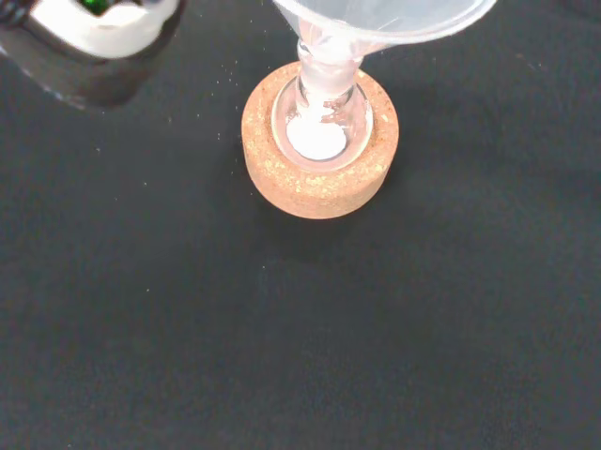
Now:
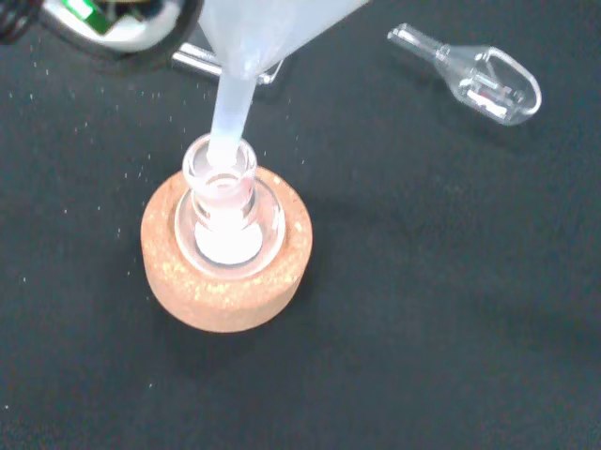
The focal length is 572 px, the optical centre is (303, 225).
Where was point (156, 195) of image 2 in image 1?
[251, 98]
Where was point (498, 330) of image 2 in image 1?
[583, 202]
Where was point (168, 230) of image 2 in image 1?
[266, 130]
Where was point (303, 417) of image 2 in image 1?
[399, 288]
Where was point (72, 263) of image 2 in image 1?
[185, 167]
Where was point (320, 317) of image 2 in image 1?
[409, 201]
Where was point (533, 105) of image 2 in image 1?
out of view
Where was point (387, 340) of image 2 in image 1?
[473, 218]
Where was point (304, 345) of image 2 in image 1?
[396, 227]
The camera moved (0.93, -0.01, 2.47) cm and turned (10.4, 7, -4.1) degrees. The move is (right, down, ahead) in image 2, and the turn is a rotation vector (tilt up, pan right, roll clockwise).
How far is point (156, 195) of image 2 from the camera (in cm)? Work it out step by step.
In image 1: (251, 98)
Lens distortion: small
Corrected for the turn = (251, 98) rotated by (-10.4, -7, 4.1) degrees = (187, 197)
Disparity in x = 187 - 156 = 31 px
Pixels from centre = 187 - 303 = -116 px
Depth = (focal length * move right - pixels from centre * move ahead) / disparity = (572 * 0.93 - (-116) * 2.47) / 31 = (531.96 - (-286.52)) / 31 = 818.48 / 31 = 26.4 cm
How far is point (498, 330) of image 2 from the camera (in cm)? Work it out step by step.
In image 1: (583, 202)
Lens distortion: small
Corrected for the turn = (583, 202) rotated by (-10.4, -7, 4.1) degrees = (501, 322)
Disparity in y = 322 - 330 = -8 px, too small to triangulate
Depth ≈ 29.9 cm
